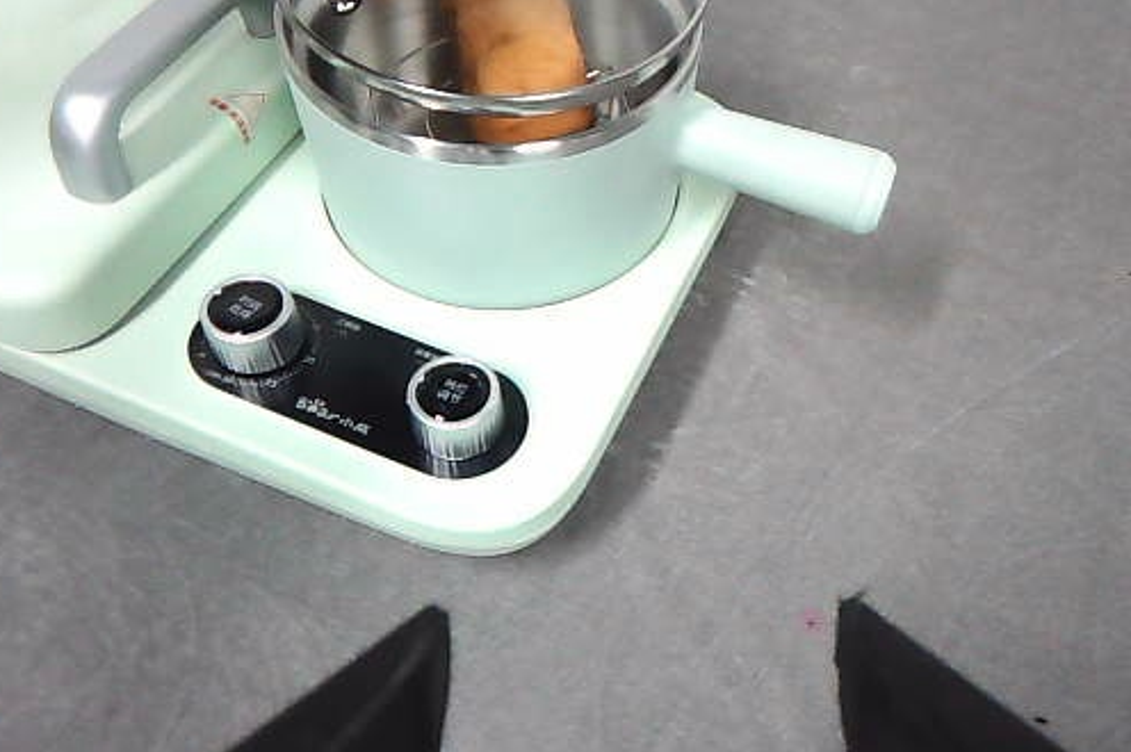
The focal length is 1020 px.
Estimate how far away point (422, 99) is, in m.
0.33
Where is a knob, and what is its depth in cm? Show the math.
Pixel: (254, 327)
Edge pixels: (230, 280), (275, 370)
Size in the image = sqrt((275 - 230)^2 + (370 - 280)^2) = 101 px
Real size ≈ 3.7 cm
Depth = focal length * real size / size in the image = 1020 * 3.7 / 101 = 37.4 cm
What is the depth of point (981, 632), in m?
0.40
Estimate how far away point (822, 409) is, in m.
0.46
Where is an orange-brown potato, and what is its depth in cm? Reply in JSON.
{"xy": [518, 42], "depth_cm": 37.3}
